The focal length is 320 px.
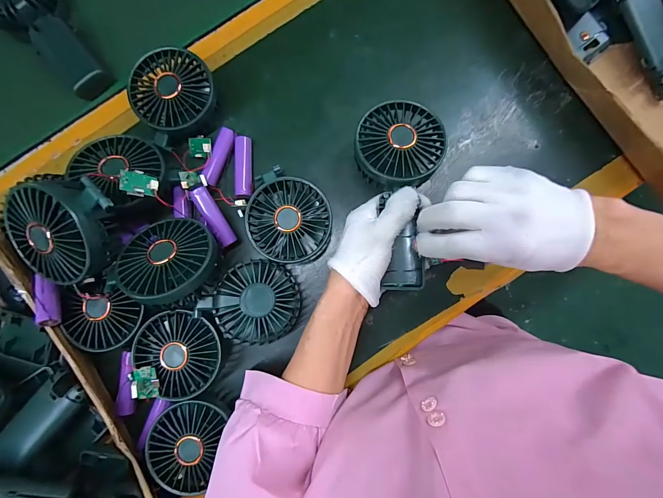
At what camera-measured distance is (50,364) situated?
12.59 inches

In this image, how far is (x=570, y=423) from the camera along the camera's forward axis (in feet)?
0.678

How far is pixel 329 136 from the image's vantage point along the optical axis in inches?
14.74

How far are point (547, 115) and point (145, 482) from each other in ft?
1.909

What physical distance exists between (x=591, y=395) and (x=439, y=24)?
1.320 ft

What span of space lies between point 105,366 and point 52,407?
0.067 m

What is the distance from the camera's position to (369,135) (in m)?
0.307

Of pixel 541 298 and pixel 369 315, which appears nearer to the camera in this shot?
pixel 369 315

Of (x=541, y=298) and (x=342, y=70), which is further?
(x=541, y=298)

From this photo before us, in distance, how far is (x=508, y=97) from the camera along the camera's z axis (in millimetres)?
372

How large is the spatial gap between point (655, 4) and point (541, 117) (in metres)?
0.148

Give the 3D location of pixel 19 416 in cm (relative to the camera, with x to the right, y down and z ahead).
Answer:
(-29.3, 15.7, 29.8)

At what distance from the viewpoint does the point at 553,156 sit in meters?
0.370

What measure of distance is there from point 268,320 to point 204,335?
0.229 feet

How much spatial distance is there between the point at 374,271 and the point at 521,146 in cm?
24.5

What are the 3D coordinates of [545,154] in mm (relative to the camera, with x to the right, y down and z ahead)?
(248, -110, 369)

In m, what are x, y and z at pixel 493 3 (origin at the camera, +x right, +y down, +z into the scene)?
(0.192, -0.292, 0.378)

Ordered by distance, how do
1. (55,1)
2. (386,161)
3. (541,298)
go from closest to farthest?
(386,161), (55,1), (541,298)

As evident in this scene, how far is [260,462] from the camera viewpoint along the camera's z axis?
0.844ft

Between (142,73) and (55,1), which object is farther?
(55,1)

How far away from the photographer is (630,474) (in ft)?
0.592

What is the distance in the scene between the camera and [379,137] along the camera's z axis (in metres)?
0.306

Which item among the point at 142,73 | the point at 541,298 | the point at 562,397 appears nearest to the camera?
the point at 562,397
